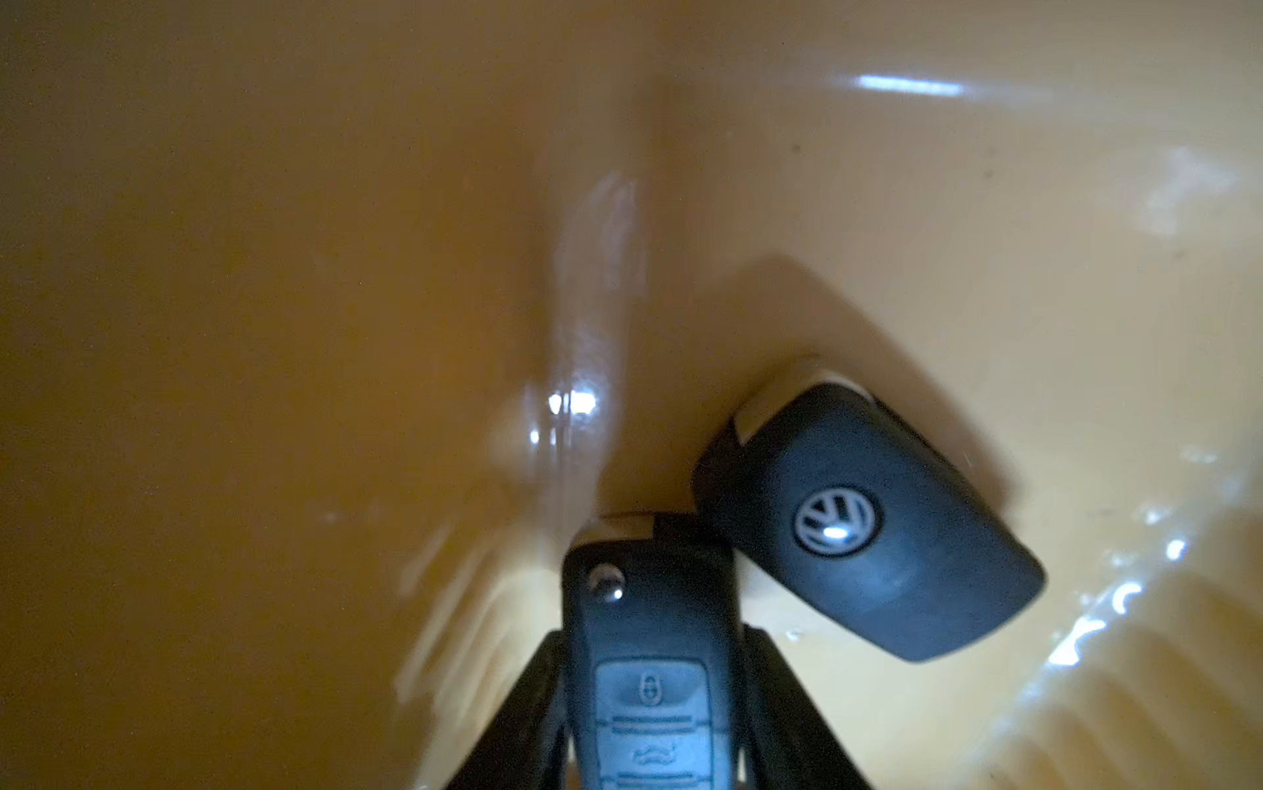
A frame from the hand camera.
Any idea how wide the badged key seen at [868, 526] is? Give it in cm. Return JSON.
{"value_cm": 3.4}
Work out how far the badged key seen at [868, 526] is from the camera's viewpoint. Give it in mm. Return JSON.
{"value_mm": 78}
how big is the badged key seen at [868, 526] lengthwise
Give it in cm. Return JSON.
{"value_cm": 6.1}
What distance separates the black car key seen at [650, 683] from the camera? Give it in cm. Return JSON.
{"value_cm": 7.8}
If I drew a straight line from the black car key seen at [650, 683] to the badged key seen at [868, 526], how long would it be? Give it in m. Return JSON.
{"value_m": 0.046}
